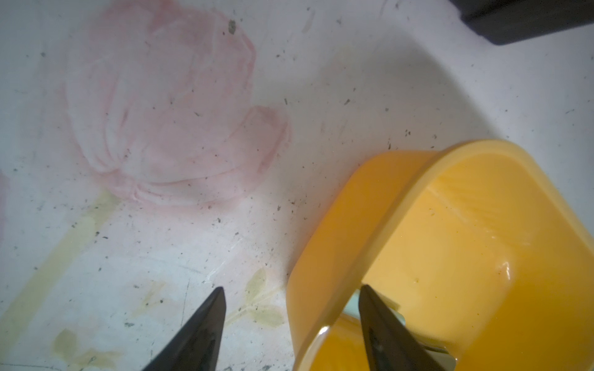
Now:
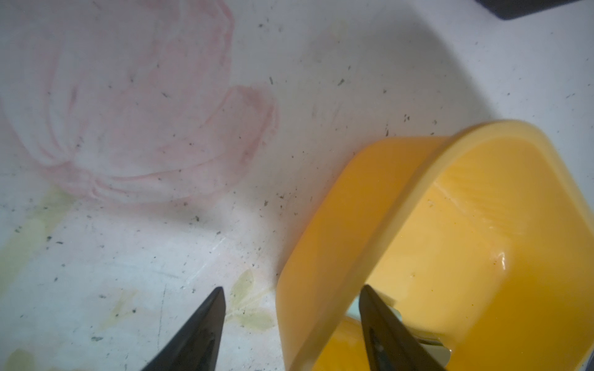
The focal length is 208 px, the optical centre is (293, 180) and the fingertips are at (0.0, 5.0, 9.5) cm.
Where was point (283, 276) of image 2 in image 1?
[293, 275]
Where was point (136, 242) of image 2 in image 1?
[167, 240]
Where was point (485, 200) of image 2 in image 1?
[485, 209]
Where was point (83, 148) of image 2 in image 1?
[130, 158]
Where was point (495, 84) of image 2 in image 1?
[492, 102]
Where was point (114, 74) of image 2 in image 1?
[157, 98]
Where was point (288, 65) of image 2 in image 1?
[300, 88]
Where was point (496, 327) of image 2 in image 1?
[502, 337]
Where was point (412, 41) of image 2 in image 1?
[412, 65]
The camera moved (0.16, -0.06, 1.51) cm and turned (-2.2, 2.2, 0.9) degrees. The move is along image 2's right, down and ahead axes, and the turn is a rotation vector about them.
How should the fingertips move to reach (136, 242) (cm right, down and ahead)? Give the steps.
Match in image 1: (167, 240)
Lens distortion: small
Without the rotation = (167, 240) rotated by (2.2, -2.2, -0.9) degrees = (158, 235)
Disparity in x = 158 − 136 = 22 px
Pixels from centre = 158 − 293 = -135 px
Depth = (focal length × move right − pixels from centre × move ahead) ÷ disparity = (208 × 0.16 − (-135) × 1.51) ÷ 22 = (33.28 − (-203.85)) ÷ 22 = 237.13 ÷ 22 = 10.8 cm
Right of the camera ≈ -8.1 cm
Down from the camera ≈ 3.0 cm
From the fingertips = (right, down, depth) − fingertips = (-8.1, 3.0, 10.8) − (0.0, 5.0, 9.5) = (-8.1, -2.0, 1.3) cm
Is that point where the fingertips would close? no
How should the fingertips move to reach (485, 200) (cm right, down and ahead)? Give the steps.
Match in image 1: (485, 209)
Lens distortion: small
Without the rotation = (485, 209) rotated by (2.2, -2.2, -0.9) degrees = (470, 197)
Disparity in x = 470 − 485 = -15 px
Pixels from centre = 470 − 293 = 177 px
Depth = (focal length × move right − pixels from centre × move ahead) ÷ disparity = (208 × 0.16 − 177 × 1.51) ÷ (-15) = (33.28 − 267.27) ÷ (-15) = -233.99 ÷ (-15) = 15.6 cm
Right of the camera = (x − centre x) × depth ÷ focal length = (485 − 293) × 15.6 ÷ 208 = 14.4 cm
Down from the camera = (y − centre y) × depth ÷ focal length = (200 − 180) × 15.6 ÷ 208 = 1.5 cm
From the fingertips = (right, down, depth) − fingertips = (14.4, 1.5, 15.6) − (0.0, 5.0, 9.5) = (14.4, -3.5, 6.1) cm
Is that point where the fingertips would close? no
